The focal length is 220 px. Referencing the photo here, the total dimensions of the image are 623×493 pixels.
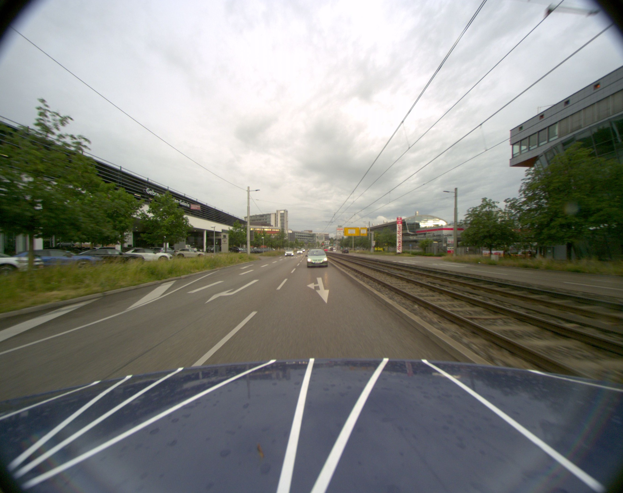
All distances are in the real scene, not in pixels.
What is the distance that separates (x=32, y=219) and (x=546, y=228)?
1266 inches

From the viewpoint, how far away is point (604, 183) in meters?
17.0

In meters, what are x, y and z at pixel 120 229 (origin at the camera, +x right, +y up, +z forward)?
(-16.43, 1.63, 18.65)

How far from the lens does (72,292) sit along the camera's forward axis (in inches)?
327

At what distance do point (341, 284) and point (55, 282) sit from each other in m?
11.3

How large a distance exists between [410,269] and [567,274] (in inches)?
433

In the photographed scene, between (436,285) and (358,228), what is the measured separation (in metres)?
62.0

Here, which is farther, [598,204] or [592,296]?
[598,204]

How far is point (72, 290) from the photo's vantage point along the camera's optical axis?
27.1ft

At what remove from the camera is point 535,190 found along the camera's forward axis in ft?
61.3

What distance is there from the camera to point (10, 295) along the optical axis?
6.45m

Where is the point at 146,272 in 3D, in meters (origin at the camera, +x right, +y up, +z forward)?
(-8.77, -1.23, 11.57)

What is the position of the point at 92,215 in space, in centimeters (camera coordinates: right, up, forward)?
(-956, 146, 948)

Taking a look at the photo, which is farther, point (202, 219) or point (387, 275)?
point (202, 219)

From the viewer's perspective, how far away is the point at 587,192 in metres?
18.8

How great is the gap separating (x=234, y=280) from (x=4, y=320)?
766 cm

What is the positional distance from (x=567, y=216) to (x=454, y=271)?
446 inches

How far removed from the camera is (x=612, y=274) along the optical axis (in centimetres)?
1378

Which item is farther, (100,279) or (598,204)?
(598,204)

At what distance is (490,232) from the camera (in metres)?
26.3

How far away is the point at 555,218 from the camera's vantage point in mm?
18411

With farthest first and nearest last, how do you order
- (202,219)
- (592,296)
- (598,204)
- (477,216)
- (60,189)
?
(202,219)
(477,216)
(598,204)
(60,189)
(592,296)

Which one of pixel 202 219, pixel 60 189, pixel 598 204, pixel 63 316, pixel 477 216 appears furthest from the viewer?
pixel 202 219
